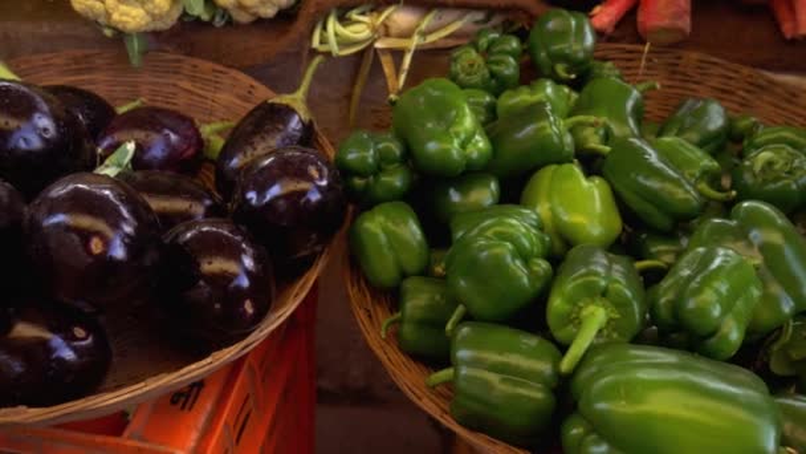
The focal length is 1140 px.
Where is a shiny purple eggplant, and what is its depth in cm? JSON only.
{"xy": [215, 282], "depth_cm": 83.9}
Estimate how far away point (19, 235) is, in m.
0.807
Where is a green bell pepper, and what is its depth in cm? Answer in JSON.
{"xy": [594, 302], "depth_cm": 84.6}
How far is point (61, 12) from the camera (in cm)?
124.5
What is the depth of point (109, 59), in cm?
118.5
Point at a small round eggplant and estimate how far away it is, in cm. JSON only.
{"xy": [267, 132], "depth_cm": 100.3}
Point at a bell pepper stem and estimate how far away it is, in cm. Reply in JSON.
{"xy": [583, 337], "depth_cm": 82.0}
